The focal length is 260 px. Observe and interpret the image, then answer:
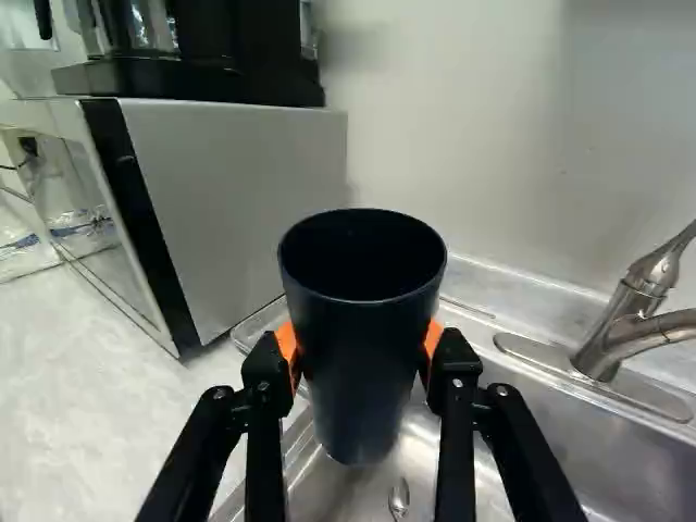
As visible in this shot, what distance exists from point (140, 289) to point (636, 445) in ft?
2.16

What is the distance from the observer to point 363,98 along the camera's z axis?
49.7 centimetres

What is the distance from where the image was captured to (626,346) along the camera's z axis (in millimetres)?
317

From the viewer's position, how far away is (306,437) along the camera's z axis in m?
0.30

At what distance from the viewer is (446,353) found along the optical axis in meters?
0.13

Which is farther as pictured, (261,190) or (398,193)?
(398,193)

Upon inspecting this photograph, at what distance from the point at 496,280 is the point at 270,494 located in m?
0.50

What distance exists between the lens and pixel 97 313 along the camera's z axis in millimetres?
447

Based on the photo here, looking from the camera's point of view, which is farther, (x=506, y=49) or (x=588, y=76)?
(x=506, y=49)

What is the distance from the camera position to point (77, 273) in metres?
0.54

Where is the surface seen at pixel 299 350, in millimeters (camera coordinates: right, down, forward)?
(-30, 40, 132)

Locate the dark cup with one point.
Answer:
[364,337]

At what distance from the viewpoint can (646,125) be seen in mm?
324

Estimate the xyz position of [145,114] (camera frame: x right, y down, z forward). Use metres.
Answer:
(-0.190, -0.141, 0.227)

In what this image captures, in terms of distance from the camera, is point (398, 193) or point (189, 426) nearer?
point (189, 426)

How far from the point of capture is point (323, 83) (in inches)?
20.67

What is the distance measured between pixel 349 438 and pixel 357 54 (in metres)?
0.59

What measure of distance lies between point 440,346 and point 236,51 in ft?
1.30
